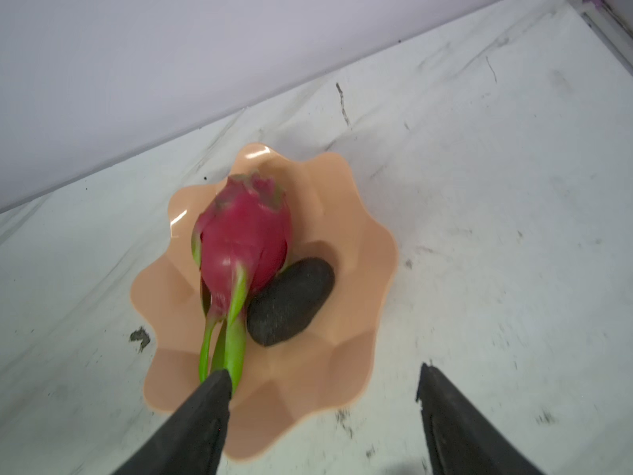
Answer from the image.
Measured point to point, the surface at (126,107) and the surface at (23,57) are 105 millimetres apart.
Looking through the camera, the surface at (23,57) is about 322 millimetres away.
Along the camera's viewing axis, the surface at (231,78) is 391 millimetres out.
